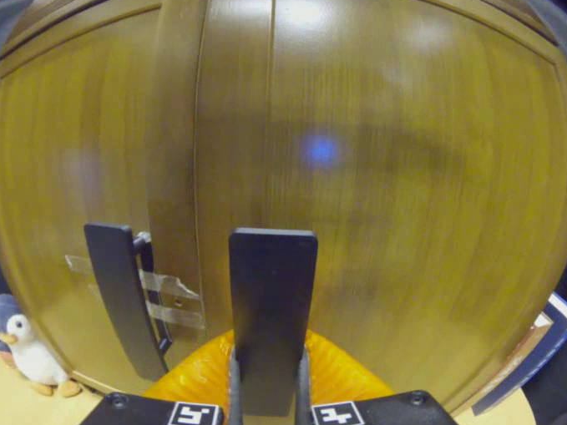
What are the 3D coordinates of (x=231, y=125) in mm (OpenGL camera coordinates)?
(-23, 46, -116)

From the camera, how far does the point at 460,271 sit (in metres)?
0.126

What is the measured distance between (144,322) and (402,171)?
0.163 metres

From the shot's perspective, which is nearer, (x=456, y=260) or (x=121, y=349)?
(x=456, y=260)

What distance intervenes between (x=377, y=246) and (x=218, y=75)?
12.2cm

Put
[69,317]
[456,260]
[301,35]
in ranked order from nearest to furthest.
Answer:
[301,35] → [456,260] → [69,317]

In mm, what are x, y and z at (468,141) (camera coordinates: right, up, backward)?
(94, 42, -106)

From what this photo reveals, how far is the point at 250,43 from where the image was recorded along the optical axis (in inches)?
4.07

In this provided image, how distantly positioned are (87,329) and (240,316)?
210mm

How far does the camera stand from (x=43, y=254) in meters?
0.158

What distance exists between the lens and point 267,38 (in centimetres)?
10.2

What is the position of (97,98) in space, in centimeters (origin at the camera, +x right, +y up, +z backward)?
(-11.3, 8.3, -12.1)

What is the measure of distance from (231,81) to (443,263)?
0.151 metres

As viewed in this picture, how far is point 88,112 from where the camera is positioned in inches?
4.88

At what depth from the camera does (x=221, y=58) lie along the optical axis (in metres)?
0.107

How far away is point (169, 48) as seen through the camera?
0.368 ft

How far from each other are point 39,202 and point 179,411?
199 mm

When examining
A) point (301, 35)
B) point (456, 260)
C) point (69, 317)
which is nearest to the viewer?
point (301, 35)

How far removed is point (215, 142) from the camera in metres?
0.120

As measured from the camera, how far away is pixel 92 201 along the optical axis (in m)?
0.141

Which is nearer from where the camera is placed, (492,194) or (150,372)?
(492,194)

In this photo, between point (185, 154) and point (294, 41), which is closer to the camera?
point (294, 41)

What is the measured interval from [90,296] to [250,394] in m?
0.156
